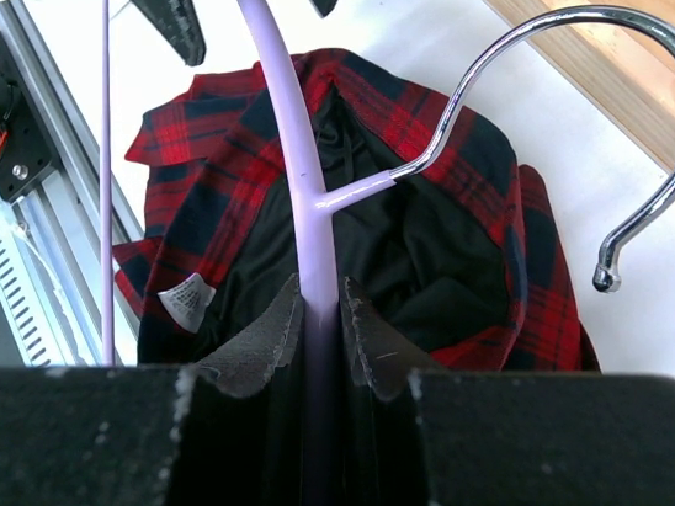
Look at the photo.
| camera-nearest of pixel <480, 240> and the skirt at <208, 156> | Pixel <480, 240> |
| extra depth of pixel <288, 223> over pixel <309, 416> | 19 centimetres |
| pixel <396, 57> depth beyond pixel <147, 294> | 10 centimetres |
